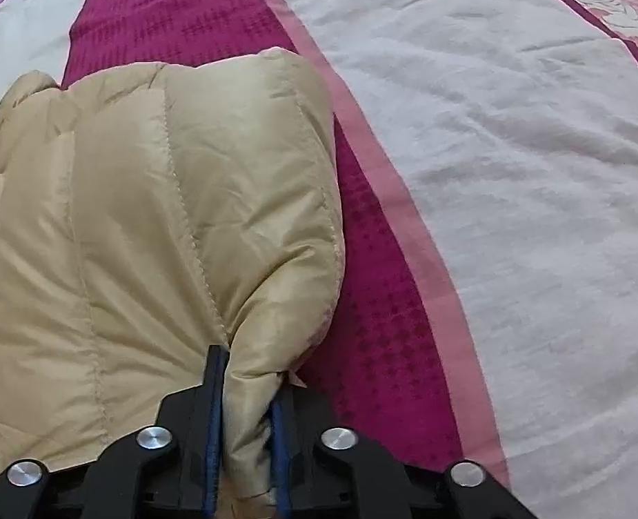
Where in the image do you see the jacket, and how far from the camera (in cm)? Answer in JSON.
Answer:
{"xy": [42, 264], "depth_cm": 12.4}

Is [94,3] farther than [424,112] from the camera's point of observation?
Yes

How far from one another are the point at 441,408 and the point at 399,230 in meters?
0.067

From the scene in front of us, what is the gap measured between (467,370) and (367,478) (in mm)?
72

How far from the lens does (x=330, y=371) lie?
0.137m

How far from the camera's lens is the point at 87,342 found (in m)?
0.112

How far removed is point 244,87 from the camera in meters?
0.131

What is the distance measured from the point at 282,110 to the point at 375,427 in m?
0.103

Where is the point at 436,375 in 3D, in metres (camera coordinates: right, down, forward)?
(0.039, 0.037, 0.130)

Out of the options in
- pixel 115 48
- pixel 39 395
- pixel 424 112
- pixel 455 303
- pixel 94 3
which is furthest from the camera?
pixel 94 3

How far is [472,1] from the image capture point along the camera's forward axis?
0.737 feet

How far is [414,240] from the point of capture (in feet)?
0.504

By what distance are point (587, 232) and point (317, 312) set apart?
0.119m

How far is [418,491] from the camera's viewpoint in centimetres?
7.2

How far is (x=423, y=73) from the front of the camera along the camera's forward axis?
195mm

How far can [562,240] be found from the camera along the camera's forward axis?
14.3 cm

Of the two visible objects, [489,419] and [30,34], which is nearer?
[489,419]

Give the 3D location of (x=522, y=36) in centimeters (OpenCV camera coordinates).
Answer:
(12.7, -12.8, 20.2)
